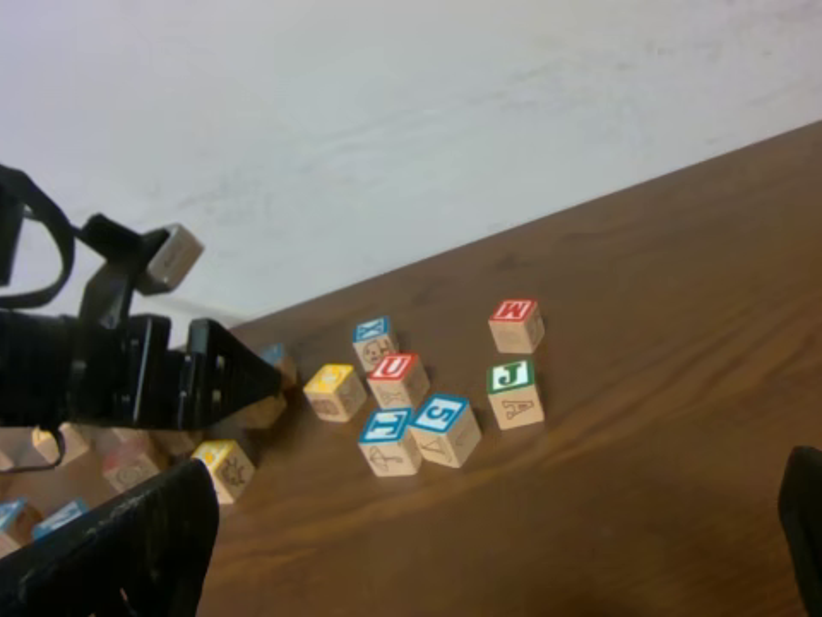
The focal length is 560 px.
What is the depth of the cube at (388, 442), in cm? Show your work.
True span ≈ 4.1 cm
Edge pixels: (382, 410), (396, 476)
Span in pixels = √((396 − 382)² + (476 − 410)²) = 67 px
Depth = focal length × true span ÷ span in pixels = 560 × 4.1 ÷ 67 = 34.3 cm
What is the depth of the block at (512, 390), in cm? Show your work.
True span ≈ 4.0 cm
Edge pixels: (507, 363), (520, 425)
Span in pixels = √((520 − 507)² + (425 − 363)²) = 63 px
Depth = focal length × true span ÷ span in pixels = 560 × 4.0 ÷ 63 = 35.6 cm
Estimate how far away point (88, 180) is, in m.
0.52
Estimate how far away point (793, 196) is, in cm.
50.8
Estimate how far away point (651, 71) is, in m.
0.58
